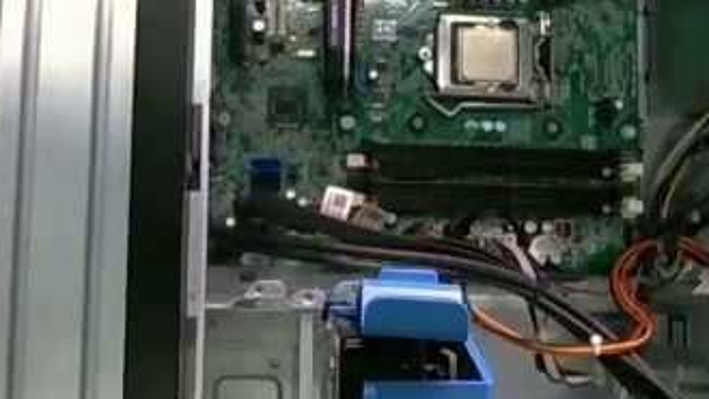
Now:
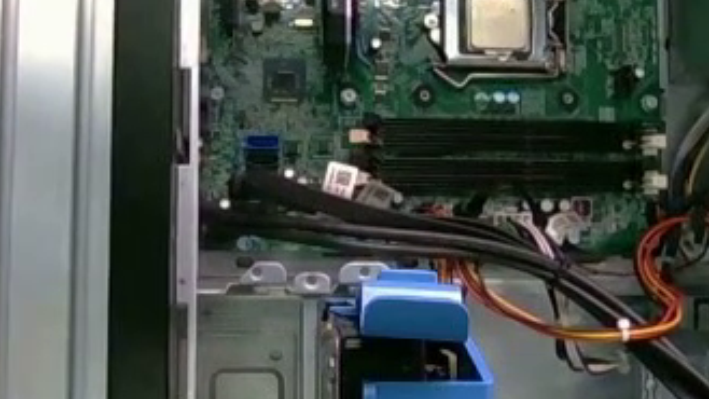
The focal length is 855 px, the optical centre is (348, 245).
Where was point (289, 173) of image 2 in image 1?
[291, 194]
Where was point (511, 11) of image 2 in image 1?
[500, 45]
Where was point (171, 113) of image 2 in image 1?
[184, 137]
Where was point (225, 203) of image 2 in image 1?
[230, 221]
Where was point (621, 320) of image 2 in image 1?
[594, 336]
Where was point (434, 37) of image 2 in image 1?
[427, 68]
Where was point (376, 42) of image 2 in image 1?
[373, 72]
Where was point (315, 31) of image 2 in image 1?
[317, 61]
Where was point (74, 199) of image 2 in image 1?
[89, 214]
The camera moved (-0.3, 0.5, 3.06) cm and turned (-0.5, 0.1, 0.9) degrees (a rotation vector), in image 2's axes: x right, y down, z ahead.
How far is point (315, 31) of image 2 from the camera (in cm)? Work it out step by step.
Same point in image 1: (317, 61)
Lens distortion: small
Without the rotation = (317, 61) rotated by (0.5, -0.1, -0.9) degrees = (312, 54)
Shift in y = 54 - 31 = 23 px
Pixels from centre = 54 - 245 = -191 px
Depth = (focal length · move down - pixels from centre · move ahead) / shift = (855 · 0.5 - (-191) · 3.06) / 23 = (427.5 - (-584.46)) / 23 = 1011.96 / 23 = 44.0 cm
